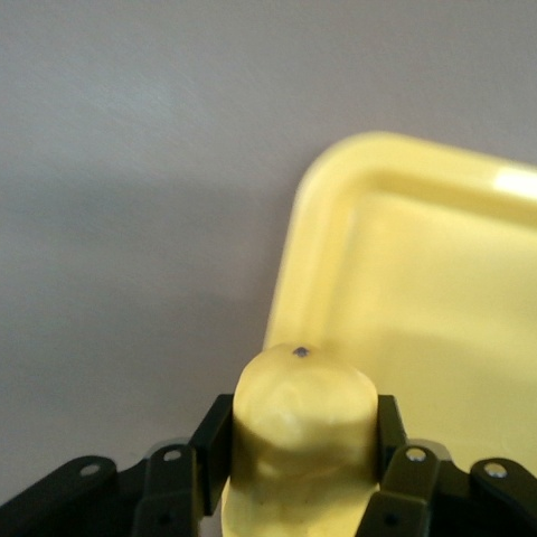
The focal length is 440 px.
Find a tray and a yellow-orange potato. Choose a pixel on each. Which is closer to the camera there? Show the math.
Tray: at (509, 324), depth ≈ 21.5 cm
Yellow-orange potato: at (302, 396), depth ≈ 12.7 cm
Comparison: 12.7 < 21.5
Closer to the camera: yellow-orange potato
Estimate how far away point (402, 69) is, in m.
0.199
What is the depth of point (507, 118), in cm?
19.8
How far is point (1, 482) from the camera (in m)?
0.264
